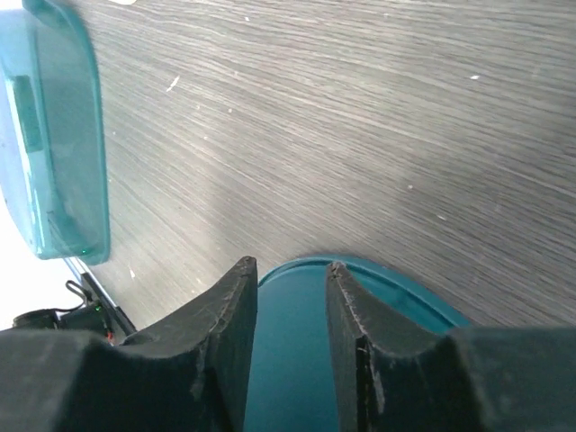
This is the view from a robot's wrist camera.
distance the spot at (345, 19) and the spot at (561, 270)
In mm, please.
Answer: approximately 154 millimeters
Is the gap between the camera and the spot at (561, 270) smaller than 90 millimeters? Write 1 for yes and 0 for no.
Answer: 0
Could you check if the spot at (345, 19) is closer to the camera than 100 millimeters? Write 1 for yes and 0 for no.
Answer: 0
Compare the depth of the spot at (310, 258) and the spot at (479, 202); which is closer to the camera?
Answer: the spot at (479, 202)
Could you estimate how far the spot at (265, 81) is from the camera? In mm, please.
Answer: approximately 253 millimeters
